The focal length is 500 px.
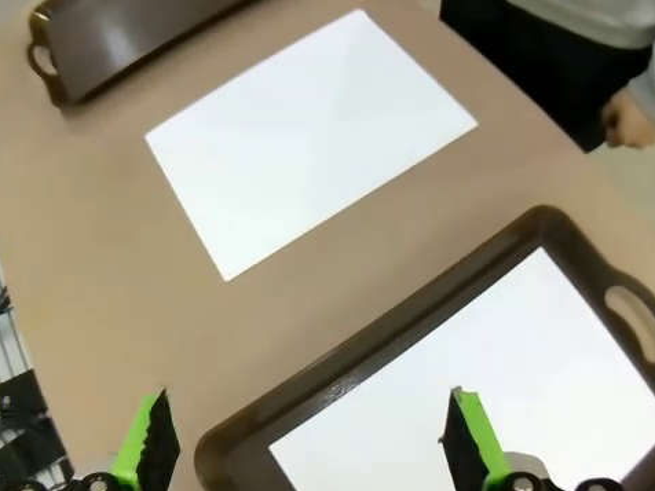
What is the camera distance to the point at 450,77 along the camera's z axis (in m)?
0.51

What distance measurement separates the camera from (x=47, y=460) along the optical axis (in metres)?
0.53

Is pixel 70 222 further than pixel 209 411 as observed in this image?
Yes

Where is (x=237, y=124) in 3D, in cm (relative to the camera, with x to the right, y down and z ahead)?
(-9.7, -13.2, 52.3)

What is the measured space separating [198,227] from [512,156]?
1.055 ft

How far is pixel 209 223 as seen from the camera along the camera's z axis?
48.2cm

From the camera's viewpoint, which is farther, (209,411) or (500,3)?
(500,3)

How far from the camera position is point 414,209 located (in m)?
0.46

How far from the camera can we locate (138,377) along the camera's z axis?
0.43 metres

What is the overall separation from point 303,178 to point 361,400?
0.22 meters

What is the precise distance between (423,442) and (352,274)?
16.0 centimetres

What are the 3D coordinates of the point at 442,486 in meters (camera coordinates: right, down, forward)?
(0.095, 0.193, 0.362)

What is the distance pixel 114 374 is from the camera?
43.5 centimetres

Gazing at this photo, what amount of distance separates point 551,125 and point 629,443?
0.32 m

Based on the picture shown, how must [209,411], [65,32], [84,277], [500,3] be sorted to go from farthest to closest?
[65,32] > [500,3] > [84,277] > [209,411]

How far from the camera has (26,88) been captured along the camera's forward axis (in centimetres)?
60.6

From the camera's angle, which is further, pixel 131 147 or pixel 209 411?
pixel 131 147

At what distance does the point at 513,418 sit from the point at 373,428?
4.64 inches

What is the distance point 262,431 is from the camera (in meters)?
0.40

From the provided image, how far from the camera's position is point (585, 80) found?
58.9 centimetres

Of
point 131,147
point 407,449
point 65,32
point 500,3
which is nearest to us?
point 407,449

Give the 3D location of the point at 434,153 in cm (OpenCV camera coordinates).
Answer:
(10.6, -9.2, 48.1)

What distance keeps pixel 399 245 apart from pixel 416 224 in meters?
0.03
